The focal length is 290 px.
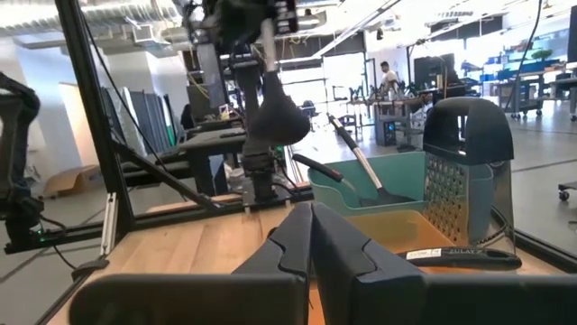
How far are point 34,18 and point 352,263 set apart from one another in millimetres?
5292

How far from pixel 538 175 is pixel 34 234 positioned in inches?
145.40

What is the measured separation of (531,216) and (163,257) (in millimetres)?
2546

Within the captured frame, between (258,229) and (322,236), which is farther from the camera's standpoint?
(258,229)

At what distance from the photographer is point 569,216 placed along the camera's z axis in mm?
2031

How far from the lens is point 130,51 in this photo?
488.0 centimetres

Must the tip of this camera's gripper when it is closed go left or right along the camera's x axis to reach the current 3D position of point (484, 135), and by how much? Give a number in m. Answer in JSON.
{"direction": "right", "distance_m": 0.212}

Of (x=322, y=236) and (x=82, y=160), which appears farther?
(x=82, y=160)

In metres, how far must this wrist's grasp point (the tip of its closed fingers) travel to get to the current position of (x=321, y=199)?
0.411

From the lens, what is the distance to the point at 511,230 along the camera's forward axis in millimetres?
353

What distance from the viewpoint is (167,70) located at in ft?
16.961

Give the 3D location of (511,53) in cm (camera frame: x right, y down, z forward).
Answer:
(373.1, -182.3, 478.0)

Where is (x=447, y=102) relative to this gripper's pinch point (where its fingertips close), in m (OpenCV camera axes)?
(0.196, -0.097, 0.261)

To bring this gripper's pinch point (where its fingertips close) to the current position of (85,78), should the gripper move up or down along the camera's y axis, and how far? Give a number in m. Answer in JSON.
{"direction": "up", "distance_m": 0.210}

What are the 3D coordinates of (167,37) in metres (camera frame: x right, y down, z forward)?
(-1.950, -2.078, 4.770)

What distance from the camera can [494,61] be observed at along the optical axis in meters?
4.856

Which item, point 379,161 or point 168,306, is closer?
point 168,306

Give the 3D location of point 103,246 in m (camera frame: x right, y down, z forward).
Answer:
(-0.398, 0.178, 0.630)

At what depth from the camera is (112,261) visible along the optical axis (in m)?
0.592

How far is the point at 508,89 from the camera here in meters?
4.805

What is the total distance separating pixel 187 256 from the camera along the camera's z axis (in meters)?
0.569

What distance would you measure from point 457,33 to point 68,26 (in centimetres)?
582.9

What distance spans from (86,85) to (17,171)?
0.278m

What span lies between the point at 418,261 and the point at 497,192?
0.145 metres

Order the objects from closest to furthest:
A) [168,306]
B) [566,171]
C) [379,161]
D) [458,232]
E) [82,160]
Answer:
[168,306]
[458,232]
[379,161]
[566,171]
[82,160]

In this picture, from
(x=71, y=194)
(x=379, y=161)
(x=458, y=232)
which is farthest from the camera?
(x=71, y=194)

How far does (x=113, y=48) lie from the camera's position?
4819 millimetres
